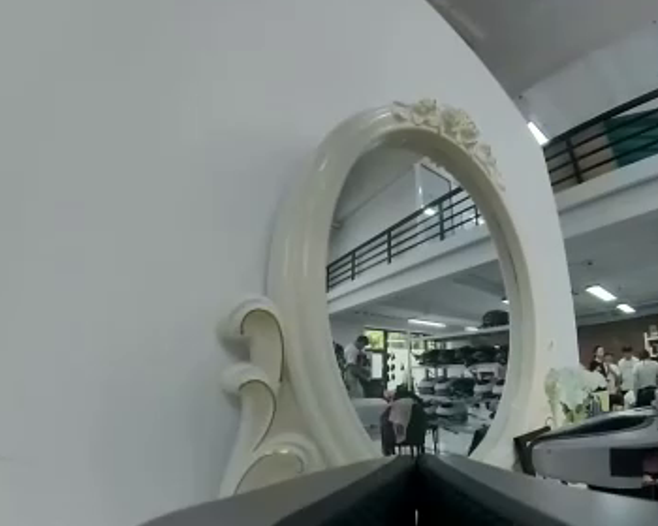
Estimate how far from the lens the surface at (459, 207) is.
Estimated at 53.4 centimeters.
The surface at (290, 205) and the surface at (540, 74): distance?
Somewhere around 503.8 centimeters.
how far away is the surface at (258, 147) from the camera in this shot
That's 38.3 centimeters.
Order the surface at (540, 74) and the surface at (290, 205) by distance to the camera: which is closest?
The surface at (290, 205) is nearer.
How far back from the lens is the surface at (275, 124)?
Estimated at 40.0 centimeters.
